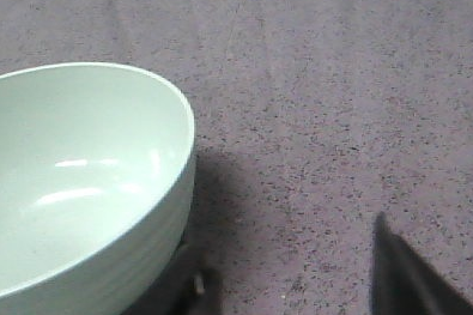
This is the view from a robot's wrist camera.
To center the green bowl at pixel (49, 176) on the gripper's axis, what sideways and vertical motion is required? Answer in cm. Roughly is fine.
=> 17 centimeters to the left; 11 centimeters down.
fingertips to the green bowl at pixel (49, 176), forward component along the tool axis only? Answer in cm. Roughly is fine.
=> 27 centimeters.
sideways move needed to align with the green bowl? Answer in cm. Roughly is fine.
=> 17 centimeters to the left.
